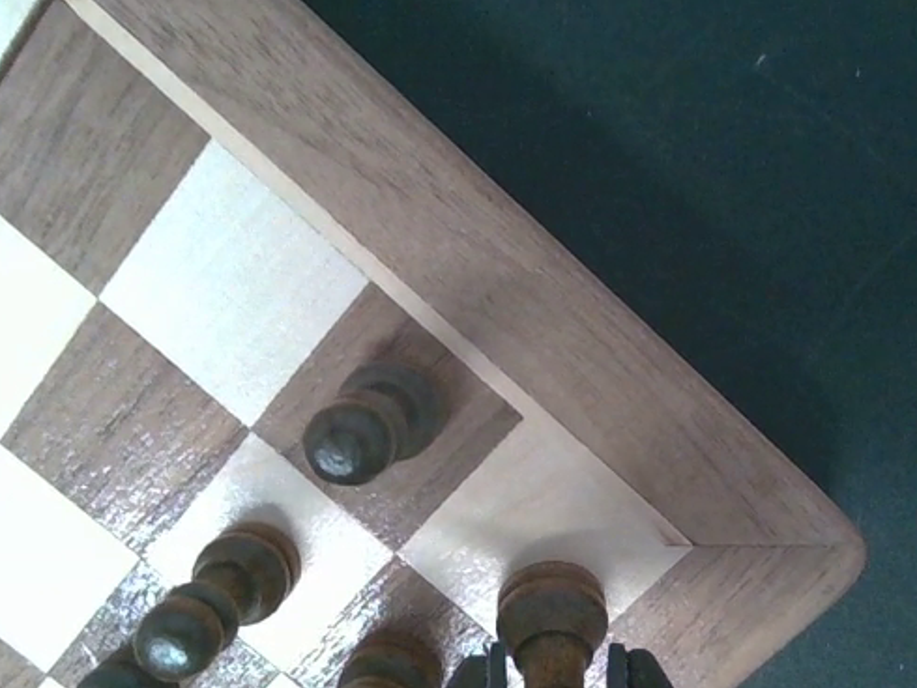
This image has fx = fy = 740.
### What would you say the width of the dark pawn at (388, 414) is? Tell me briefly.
About 12 mm.

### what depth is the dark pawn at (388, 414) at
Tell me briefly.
It's about 89 mm away.

